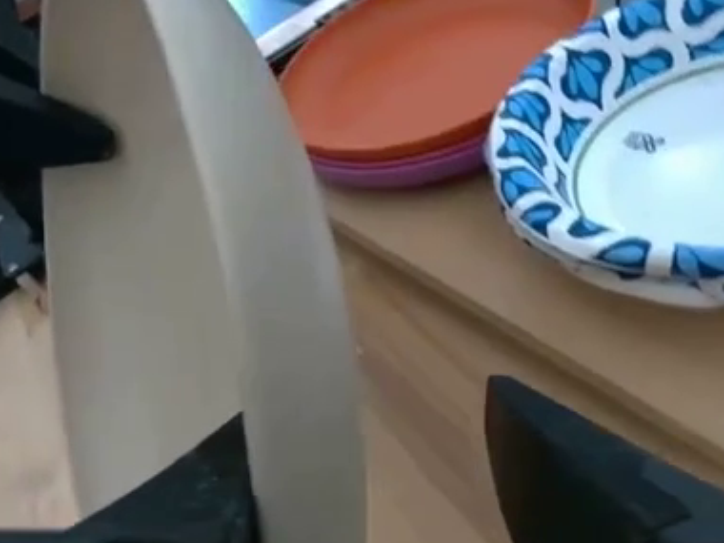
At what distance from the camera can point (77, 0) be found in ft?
0.56

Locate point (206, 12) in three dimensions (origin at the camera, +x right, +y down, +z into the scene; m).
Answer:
(-0.021, -0.035, 0.085)

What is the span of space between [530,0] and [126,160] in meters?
0.29

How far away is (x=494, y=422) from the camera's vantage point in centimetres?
10.1

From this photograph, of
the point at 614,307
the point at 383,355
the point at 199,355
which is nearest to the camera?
the point at 199,355

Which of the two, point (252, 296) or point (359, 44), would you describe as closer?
point (252, 296)

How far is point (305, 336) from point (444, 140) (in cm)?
25.6

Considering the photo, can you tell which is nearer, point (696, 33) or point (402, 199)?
point (696, 33)

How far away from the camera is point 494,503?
0.26 metres

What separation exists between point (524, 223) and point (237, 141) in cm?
17.1

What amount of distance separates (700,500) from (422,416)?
0.811ft

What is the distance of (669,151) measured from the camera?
0.953 feet

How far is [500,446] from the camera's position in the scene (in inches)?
3.81

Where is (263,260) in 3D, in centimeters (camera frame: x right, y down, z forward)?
(-1.2, -0.1, 7.3)

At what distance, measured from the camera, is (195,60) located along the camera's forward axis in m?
0.08

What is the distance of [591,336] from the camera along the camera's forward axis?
0.25 m

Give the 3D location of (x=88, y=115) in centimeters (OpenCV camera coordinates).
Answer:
(-8.8, -5.0, 19.7)

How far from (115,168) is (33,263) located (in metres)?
0.36

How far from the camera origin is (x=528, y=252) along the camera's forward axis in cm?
29.4

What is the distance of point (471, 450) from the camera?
28.4 centimetres

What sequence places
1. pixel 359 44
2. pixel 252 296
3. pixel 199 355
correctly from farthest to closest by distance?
pixel 359 44 → pixel 199 355 → pixel 252 296

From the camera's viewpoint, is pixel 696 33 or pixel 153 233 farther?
pixel 696 33

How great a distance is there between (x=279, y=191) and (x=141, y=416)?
0.490 feet
